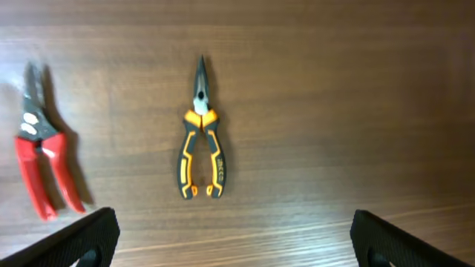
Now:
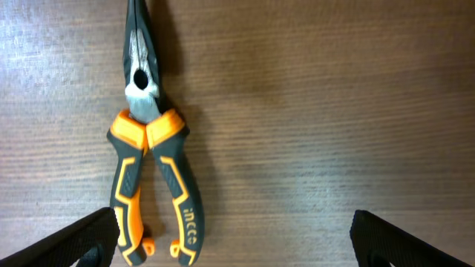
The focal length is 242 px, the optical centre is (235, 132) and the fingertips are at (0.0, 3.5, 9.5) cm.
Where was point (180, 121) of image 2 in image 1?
[217, 115]
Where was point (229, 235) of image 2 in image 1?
[239, 185]
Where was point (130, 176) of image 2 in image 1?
[191, 142]
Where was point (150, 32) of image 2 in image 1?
[206, 76]
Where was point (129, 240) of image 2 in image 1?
[187, 180]
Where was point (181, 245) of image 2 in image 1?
[214, 182]
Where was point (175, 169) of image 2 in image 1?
[214, 137]
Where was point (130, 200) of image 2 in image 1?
[190, 155]
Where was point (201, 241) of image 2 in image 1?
[225, 181]
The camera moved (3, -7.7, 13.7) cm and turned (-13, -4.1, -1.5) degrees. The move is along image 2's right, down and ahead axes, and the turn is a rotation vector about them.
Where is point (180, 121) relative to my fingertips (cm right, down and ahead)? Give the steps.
Same point in image 1: (217, 115)
Lens distortion: small
With the camera's turn undone = (217, 115) rotated by (13, 4.1, 1.5) degrees = (235, 58)
Shift in y = 58 - 121 = -63 px
Pixels from centre = 58 - 132 = -74 px
Depth = (focal length * move down - pixels from centre * move ahead) / shift = (242 * (-7.7) - (-74) * 13.7) / (-63) = (-1863.4 - (-1013.8)) / (-63) = -849.6 / (-63) = 13.5 cm
Right of the camera = (x - centre x) * depth / focal length = (180 - 235) * 13.5 / 242 = -3.1 cm
Down from the camera = (y - centre y) * depth / focal length = (121 - 132) * 13.5 / 242 = -0.6 cm
Offset = (right, down, depth) - fingertips = (-3.1, -0.6, 13.5) - (0.0, 3.5, 9.5) = (-3.1, -4.1, 4.0) cm
If I closed now, would that point be between the fingertips? no
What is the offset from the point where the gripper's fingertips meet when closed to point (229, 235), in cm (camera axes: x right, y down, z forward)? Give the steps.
Same point in image 1: (239, 185)
Lens distortion: small
With the camera's turn undone = (239, 185) rotated by (13, 4.1, 1.5) degrees = (255, 130)
Shift in y = 130 - 235 = -105 px
Pixels from centre = 130 - 132 = -2 px
Depth = (focal length * move down - pixels from centre * move ahead) / shift = (242 * (-7.7) - (-2) * 13.7) / (-105) = (-1863.4 - (-27.4)) / (-105) = -1836 / (-105) = 17.5 cm
Right of the camera = (x - centre x) * depth / focal length = (229 - 235) * 17.5 / 242 = -0.4 cm
Down from the camera = (y - centre y) * depth / focal length = (235 - 132) * 17.5 / 242 = 7.4 cm
Offset = (right, down, depth) - fingertips = (-0.4, 7.4, 17.5) - (0.0, 3.5, 9.5) = (-0.4, 3.9, 8.0) cm
If I closed now, would that point be between the fingertips? no
